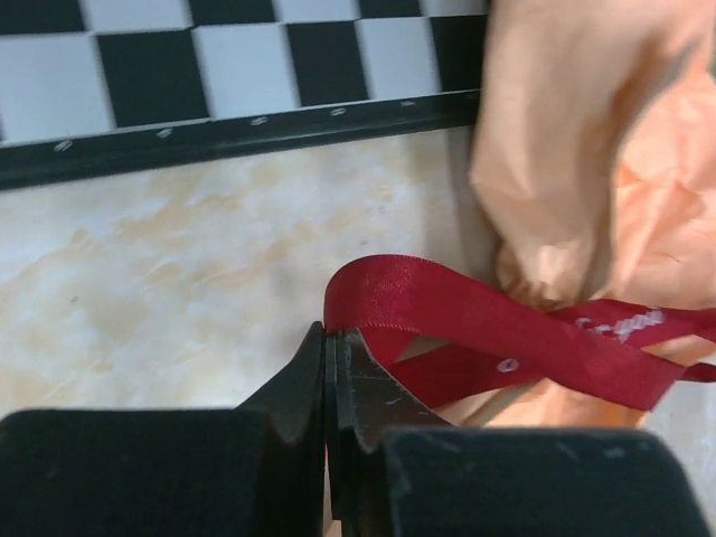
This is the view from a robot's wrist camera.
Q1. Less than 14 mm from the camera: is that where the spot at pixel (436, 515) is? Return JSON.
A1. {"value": false}

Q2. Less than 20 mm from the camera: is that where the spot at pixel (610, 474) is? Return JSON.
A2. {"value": false}

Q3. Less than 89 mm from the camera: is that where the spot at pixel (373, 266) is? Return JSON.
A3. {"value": false}

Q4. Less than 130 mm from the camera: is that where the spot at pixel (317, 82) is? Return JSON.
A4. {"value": false}

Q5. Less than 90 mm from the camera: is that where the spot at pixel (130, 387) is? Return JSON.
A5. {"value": false}

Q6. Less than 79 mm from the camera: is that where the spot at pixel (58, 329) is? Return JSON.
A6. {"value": false}

